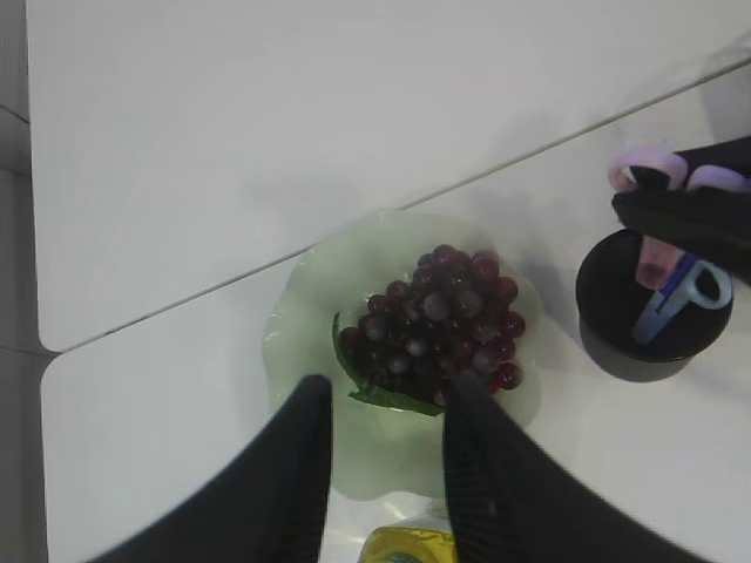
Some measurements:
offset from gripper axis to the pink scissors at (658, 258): 6.3 inches to the right, then 1.8 inches down
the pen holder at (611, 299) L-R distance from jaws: 5.7 inches to the right
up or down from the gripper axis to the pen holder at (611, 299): down
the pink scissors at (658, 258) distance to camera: 13.3 inches
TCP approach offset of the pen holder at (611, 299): 9.2 inches
